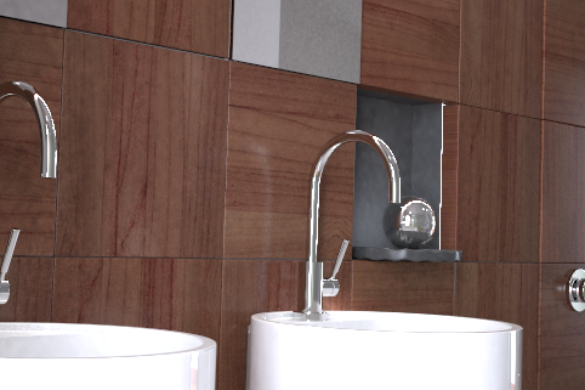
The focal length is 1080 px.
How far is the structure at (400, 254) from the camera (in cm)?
204.0
